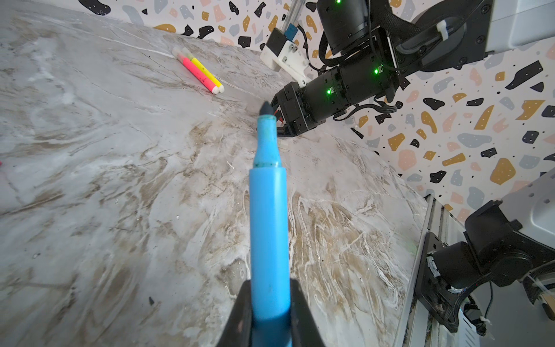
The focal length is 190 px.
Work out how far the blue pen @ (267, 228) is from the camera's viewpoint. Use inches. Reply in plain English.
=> The estimated depth of the blue pen @ (267, 228) from the camera is 2.5 inches.
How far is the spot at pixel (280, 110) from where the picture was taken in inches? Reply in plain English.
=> The distance between the lens and the spot at pixel (280, 110) is 12.6 inches.
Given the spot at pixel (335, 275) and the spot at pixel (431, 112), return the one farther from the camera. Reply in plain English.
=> Between the spot at pixel (335, 275) and the spot at pixel (431, 112), the greater distance from the camera belongs to the spot at pixel (431, 112).
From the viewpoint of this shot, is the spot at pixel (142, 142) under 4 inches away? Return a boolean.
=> False
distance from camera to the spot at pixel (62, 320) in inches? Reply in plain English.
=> The range from the camera to the spot at pixel (62, 320) is 5.4 inches.
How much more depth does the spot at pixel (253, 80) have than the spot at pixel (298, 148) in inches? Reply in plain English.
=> From the camera, the spot at pixel (253, 80) is more distant than the spot at pixel (298, 148) by 4.0 inches.
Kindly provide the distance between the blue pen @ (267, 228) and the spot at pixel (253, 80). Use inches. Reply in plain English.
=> Straight-line distance, the blue pen @ (267, 228) to the spot at pixel (253, 80): 20.9 inches.
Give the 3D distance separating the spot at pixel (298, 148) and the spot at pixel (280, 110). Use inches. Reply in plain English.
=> The real-world distance between the spot at pixel (298, 148) and the spot at pixel (280, 110) is approximately 4.5 inches.
